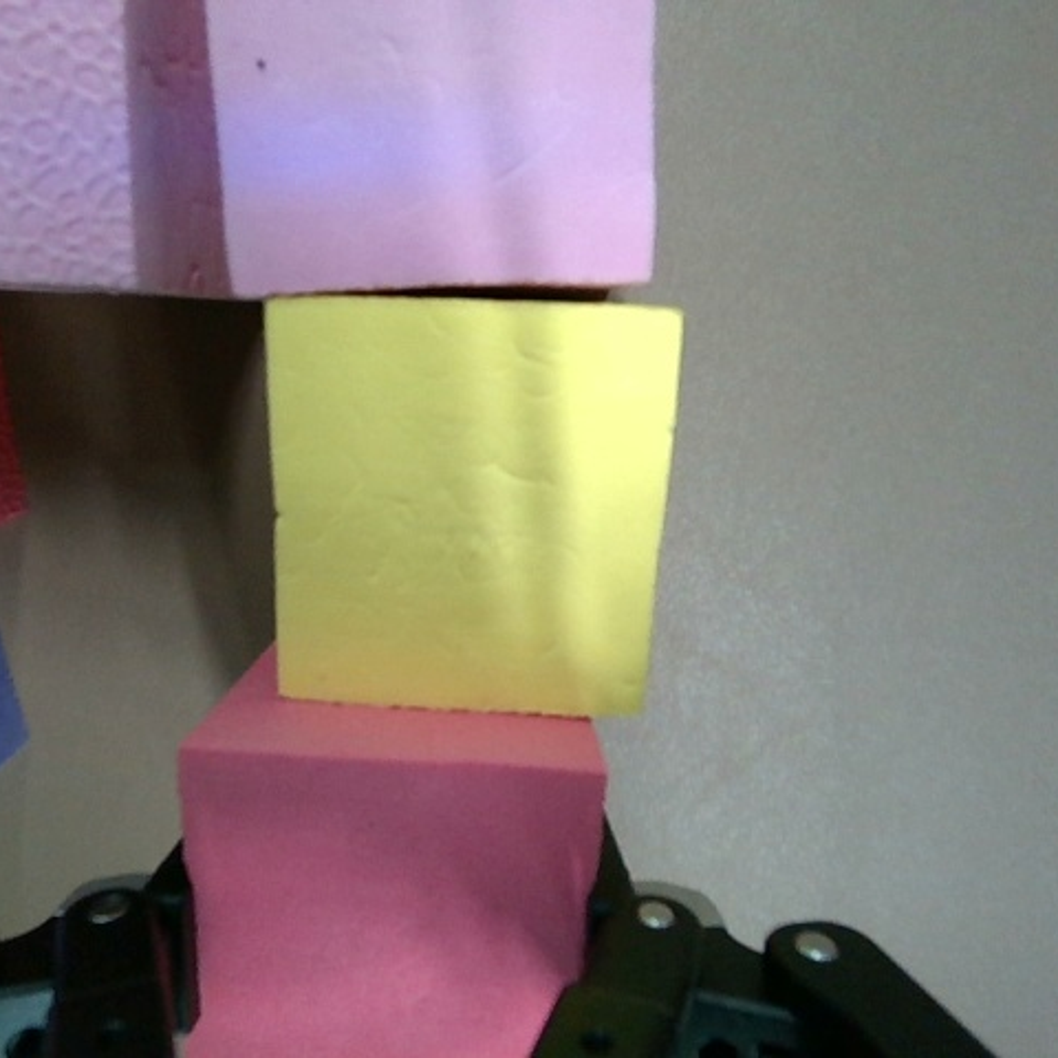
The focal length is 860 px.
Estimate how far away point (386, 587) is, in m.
0.127
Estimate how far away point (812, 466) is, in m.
0.179
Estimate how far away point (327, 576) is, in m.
0.128
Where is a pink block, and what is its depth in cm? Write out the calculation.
Location: (441, 142)
Opposite edges: (221, 147), (651, 147)
Span in pixels = 651 - 221 = 430 px
True span ~ 5.7 cm
Distance from the camera = focal length * true span / span in pixels = 860 * 5.7 / 430 = 11.4 cm
